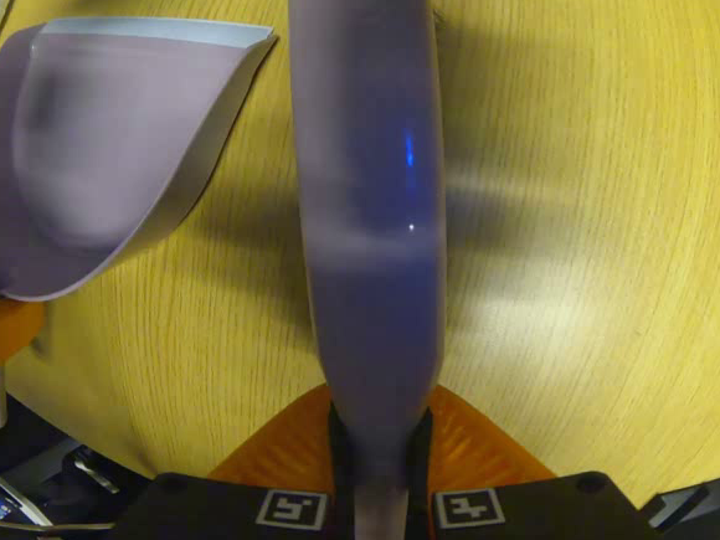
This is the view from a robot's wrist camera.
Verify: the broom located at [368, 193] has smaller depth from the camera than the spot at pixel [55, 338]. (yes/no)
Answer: Yes.
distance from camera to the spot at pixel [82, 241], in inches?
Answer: 7.5 inches.
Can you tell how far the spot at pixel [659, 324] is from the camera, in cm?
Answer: 15.3 centimetres.
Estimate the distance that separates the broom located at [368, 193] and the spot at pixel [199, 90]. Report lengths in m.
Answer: 0.131 metres.
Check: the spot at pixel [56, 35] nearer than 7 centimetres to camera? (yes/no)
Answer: No.
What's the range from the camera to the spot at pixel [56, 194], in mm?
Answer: 187 millimetres.
